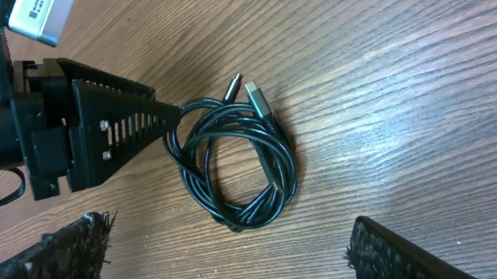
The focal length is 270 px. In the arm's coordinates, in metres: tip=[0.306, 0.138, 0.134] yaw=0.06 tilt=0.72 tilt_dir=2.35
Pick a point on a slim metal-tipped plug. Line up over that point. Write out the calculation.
Slim metal-tipped plug: at (256, 97)
Going straight down, the gripper lands at: (323, 186)
Gap right in the image ~ -0.046 m
Gap up in the image ~ 0.072 m
Image right, in the arm's axes = (cos(yaw), sin(yaw)) = (cos(0.06), sin(0.06)) = (0.998, 0.060)
Image up, in the arm's axes = (-sin(yaw), cos(yaw)) = (-0.060, 0.998)
Move = gap right * image right + gap up * image up = -0.046 * (0.998, 0.060) + 0.072 * (-0.060, 0.998) = (-0.050, 0.069) m
Target = tip + move = (0.306, 0.138) + (-0.050, 0.069) = (0.256, 0.207) m
Length of the move = sqrt((-0.050)**2 + 0.069**2) = 0.085 m
Already lined up (within 0.02 m)? 0.085 >= 0.02, so no
